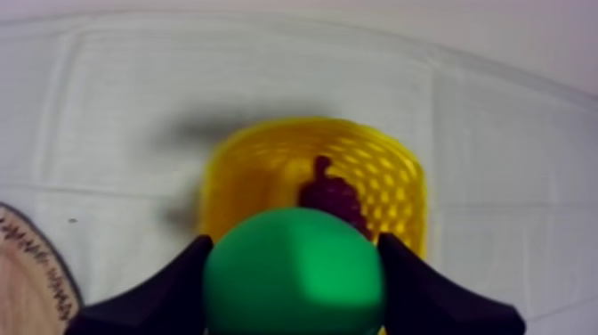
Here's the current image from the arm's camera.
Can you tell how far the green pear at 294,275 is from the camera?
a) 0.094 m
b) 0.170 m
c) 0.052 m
a
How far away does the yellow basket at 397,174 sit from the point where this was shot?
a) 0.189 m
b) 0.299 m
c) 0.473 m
b
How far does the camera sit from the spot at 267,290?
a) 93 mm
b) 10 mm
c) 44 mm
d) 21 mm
a
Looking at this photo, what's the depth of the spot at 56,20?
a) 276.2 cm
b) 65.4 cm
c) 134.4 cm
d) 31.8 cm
d
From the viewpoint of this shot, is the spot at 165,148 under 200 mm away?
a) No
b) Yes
a
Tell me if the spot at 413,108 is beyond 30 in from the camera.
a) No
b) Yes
a
